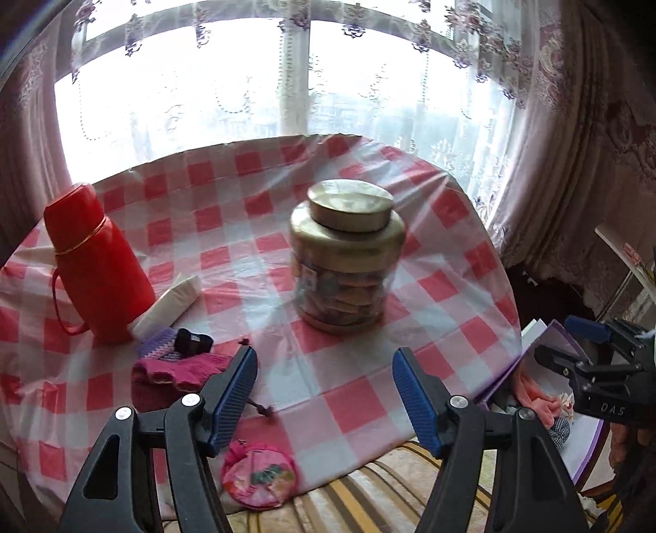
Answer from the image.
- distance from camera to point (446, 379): 11.2 in
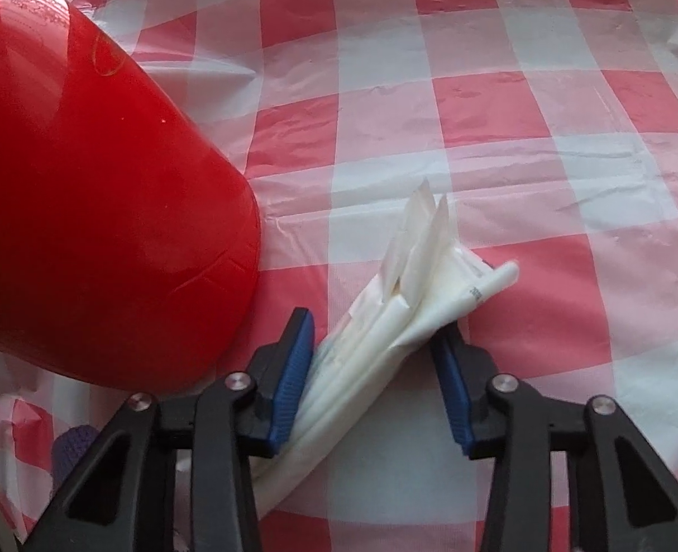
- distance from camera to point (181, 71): 8.0 in
